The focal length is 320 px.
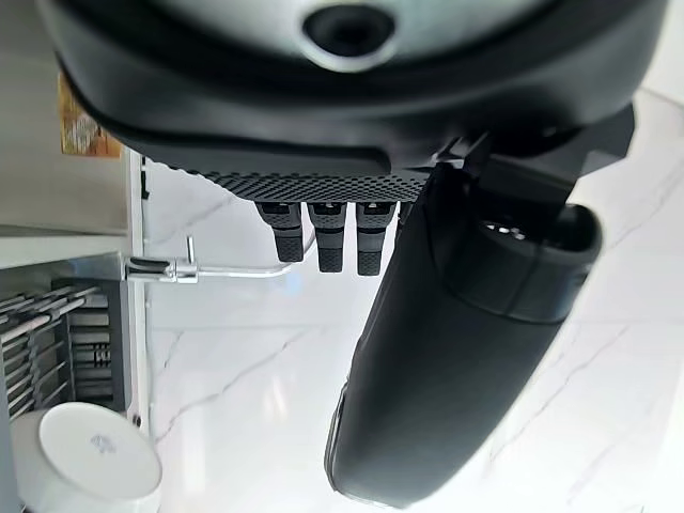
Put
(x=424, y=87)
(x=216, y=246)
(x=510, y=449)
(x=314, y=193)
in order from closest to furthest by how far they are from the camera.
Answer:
(x=424, y=87)
(x=314, y=193)
(x=216, y=246)
(x=510, y=449)

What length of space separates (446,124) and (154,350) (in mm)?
718

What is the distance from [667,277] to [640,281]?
112 mm

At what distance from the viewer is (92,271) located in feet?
1.45

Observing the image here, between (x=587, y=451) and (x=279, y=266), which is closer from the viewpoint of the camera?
(x=279, y=266)

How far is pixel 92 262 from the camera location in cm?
44.1

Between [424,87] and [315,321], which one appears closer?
[424,87]

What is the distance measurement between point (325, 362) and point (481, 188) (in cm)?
75.0

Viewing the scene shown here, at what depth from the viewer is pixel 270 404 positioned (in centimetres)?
72.8

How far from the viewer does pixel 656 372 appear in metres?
1.00

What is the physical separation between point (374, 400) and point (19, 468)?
0.40m

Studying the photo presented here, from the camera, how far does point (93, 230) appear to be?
46.7 cm

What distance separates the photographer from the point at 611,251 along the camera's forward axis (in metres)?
0.86

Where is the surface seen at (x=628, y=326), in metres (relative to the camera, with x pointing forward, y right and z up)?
(0.923, 0.775, -0.161)

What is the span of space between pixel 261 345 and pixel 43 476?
419 mm

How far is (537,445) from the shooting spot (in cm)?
88.6

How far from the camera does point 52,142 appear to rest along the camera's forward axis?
44.6 centimetres

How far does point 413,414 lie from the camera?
7.1 centimetres

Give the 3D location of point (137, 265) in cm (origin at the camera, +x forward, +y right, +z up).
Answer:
(48.5, -32.4, 0.6)

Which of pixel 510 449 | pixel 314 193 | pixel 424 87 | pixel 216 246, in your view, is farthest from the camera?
pixel 510 449

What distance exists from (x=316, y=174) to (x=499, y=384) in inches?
2.40

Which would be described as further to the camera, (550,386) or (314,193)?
(550,386)

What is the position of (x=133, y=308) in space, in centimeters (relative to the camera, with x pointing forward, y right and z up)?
(50.7, -34.5, -6.0)
